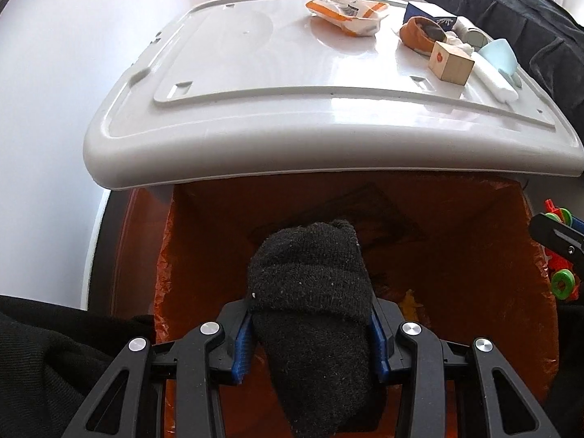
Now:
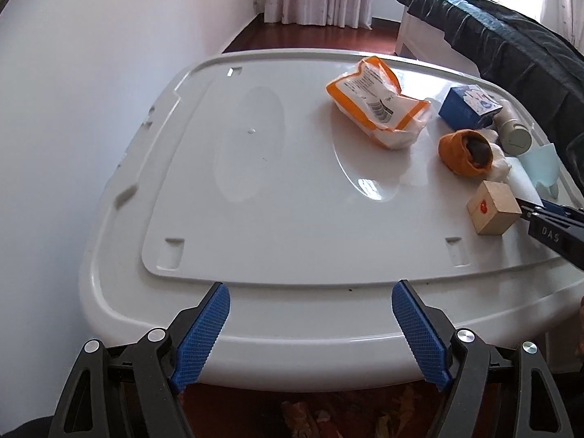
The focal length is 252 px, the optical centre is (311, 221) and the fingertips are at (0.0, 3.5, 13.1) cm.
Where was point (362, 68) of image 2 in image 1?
out of view
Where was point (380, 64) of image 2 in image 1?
out of view
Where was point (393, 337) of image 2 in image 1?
[367, 112]
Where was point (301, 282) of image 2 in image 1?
[290, 87]
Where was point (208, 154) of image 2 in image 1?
[211, 44]
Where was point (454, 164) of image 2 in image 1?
[413, 42]
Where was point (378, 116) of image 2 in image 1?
[347, 13]
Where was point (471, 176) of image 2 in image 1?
[429, 48]
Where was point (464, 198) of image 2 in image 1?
[425, 62]
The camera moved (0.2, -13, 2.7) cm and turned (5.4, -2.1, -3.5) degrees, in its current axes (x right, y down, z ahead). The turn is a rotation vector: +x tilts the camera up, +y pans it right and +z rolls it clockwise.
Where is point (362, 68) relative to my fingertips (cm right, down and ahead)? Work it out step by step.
In image 1: out of view, so can't triangulate
Estimated depth: about 24.7 cm
Right of the camera: about 5.9 cm
Down from the camera: about -17.7 cm
From the fingertips = (right, down, depth) - fingertips = (5.9, -17.7, 24.7) - (0.0, 3.5, 13.1) = (5.9, -21.2, 11.6) cm
If I closed now, would that point be between the fingertips? no
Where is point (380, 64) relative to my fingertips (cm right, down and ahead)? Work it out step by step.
In image 1: out of view, so can't triangulate
Estimated depth: about 24.3 cm
Right of the camera: about 7.9 cm
Down from the camera: about -18.3 cm
From the fingertips = (right, down, depth) - fingertips = (7.9, -18.3, 24.3) - (0.0, 3.5, 13.1) = (7.9, -21.8, 11.2) cm
If I closed now, would that point be between the fingertips? no
